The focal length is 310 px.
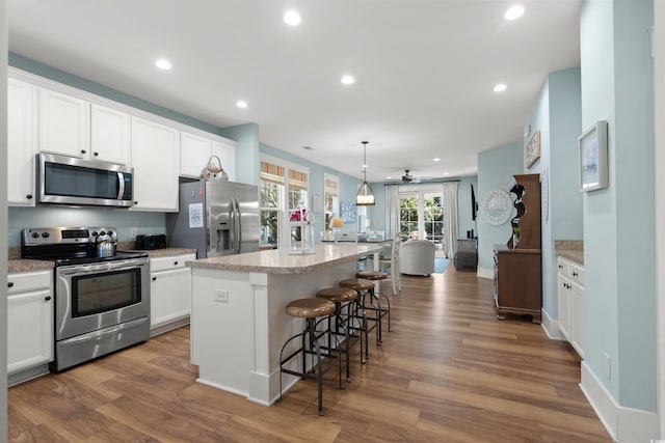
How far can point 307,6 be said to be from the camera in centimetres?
221

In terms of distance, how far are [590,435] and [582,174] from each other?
1602mm

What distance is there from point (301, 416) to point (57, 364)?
6.92 ft

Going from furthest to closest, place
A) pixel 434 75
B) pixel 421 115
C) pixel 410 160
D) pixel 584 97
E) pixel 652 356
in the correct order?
pixel 410 160, pixel 421 115, pixel 434 75, pixel 584 97, pixel 652 356

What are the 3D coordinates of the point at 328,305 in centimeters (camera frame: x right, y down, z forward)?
(-2, 57, 214)

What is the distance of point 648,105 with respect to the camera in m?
1.64

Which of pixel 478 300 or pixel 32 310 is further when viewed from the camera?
pixel 478 300

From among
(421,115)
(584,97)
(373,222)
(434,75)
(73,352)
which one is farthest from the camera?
(373,222)

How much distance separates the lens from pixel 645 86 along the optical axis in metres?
1.65

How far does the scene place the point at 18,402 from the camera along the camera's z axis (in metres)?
2.13

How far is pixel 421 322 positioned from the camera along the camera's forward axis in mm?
3699

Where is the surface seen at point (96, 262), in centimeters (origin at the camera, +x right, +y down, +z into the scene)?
(-209, 37, 278)

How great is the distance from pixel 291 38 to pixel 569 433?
326 centimetres

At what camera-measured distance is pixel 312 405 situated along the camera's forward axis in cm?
204

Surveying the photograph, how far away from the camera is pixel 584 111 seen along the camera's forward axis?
86.6 inches

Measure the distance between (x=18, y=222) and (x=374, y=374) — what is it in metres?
3.32

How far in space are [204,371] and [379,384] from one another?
1304mm

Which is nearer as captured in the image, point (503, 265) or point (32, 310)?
point (32, 310)

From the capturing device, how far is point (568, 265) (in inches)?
109

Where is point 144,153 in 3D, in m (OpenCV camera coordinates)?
(-2.09, -0.76, 3.50)

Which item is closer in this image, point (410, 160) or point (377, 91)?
point (377, 91)

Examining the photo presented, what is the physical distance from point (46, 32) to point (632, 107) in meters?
4.04

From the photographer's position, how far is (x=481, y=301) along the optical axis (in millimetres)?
4629
